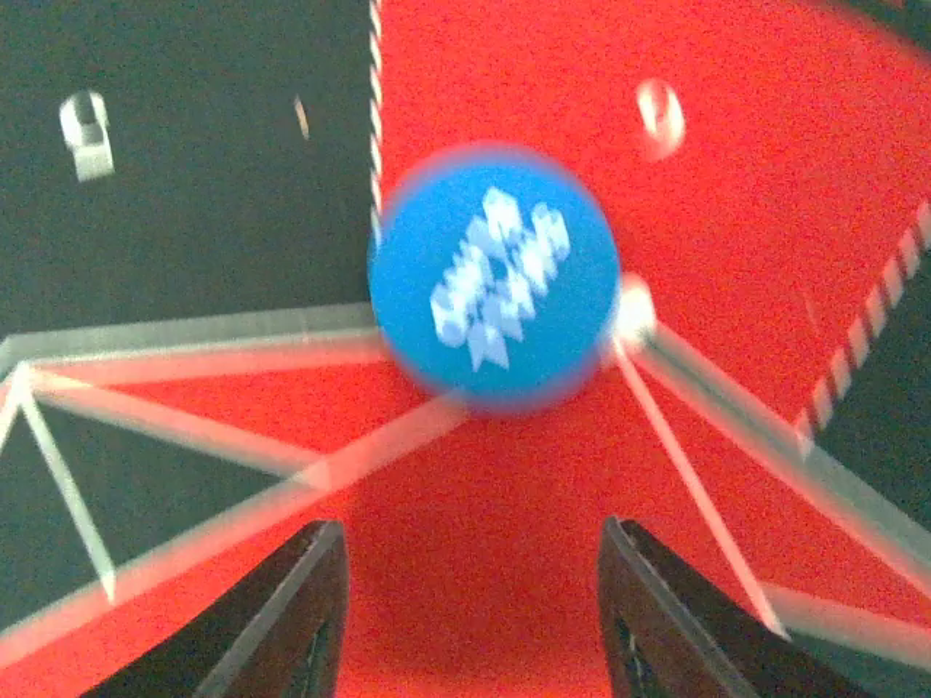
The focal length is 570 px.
In the wrist camera's image, what's the vertical gap between the blue button and the gripper's pointing direction?
[A] down 40 mm [B] up 40 mm
B

Is the target, the triangle at (x=47, y=563), left or right of where the fingers are?
[A] right [B] left
B

The blue button: how far in front of the fingers, along the direction the hand points?
[A] 20 mm [B] 60 mm [C] 34 mm [D] 105 mm
C

lateral delta fingertips to the blue button
right 5 mm

